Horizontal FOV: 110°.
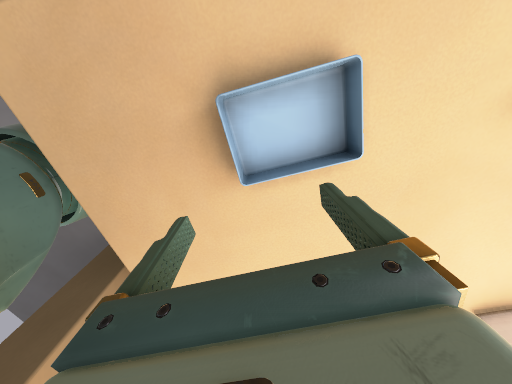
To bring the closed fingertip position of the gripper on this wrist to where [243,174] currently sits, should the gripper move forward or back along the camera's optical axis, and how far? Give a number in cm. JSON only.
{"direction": "forward", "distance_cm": 18.5}

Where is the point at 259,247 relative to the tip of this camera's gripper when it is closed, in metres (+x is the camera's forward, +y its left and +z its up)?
(0.272, -0.010, -0.114)

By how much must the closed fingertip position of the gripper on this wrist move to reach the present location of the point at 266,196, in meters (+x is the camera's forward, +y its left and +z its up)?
(0.218, -0.023, 0.006)

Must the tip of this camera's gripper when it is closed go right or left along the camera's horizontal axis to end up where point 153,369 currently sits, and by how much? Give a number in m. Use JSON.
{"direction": "left", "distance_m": 0.023}

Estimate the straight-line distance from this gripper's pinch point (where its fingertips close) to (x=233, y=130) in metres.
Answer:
0.20

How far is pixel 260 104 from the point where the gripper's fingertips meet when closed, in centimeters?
21.3

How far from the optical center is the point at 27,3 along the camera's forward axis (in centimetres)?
24.8

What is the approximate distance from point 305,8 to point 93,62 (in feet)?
1.06

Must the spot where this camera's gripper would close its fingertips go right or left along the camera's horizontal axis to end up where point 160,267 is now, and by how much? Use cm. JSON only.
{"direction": "left", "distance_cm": 5.4}

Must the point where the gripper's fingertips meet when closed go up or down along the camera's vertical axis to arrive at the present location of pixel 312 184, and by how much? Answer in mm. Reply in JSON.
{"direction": "up", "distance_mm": 31}

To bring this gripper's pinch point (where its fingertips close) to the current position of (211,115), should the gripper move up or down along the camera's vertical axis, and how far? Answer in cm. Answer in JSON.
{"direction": "up", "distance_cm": 14.6}

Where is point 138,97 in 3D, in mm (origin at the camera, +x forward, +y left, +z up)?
(296, 192, 155)

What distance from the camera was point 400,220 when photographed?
1.301 ft

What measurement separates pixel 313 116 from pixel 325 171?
0.347 ft

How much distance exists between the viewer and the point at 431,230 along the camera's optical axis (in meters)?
0.41

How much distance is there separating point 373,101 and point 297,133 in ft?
0.44

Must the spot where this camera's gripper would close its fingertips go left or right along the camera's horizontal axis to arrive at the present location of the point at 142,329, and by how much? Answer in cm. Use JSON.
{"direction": "left", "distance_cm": 3.2}

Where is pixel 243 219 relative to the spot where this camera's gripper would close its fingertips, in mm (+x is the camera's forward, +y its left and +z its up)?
(240, 26, -44)

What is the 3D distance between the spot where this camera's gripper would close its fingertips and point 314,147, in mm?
222

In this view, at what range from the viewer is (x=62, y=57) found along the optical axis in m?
0.27
